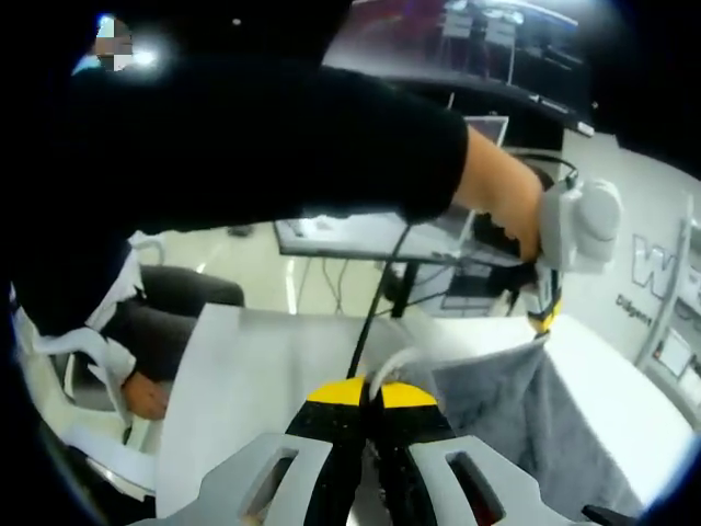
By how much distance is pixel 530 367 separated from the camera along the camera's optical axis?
205 millimetres

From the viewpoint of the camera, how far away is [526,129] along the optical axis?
2.254m

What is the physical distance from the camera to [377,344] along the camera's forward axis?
29.7 centimetres

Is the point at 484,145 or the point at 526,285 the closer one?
the point at 484,145

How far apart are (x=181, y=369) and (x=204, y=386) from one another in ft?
0.109

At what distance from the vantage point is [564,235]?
124mm

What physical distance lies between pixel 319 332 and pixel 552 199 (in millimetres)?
288

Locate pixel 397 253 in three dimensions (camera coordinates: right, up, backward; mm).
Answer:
(37, 23, -276)

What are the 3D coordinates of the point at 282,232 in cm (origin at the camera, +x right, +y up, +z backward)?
(-8.8, 4.2, -23.0)

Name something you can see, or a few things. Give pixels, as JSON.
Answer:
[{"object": "towel", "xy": [515, 406]}]

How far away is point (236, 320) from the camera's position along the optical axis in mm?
257

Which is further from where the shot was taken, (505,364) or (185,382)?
(505,364)

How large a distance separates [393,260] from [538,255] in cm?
16.3

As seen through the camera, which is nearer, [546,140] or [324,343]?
[324,343]

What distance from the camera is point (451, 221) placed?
0.340 meters

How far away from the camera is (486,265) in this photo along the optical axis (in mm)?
2098

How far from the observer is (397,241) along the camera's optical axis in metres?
0.308

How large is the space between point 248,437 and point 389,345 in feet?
0.698
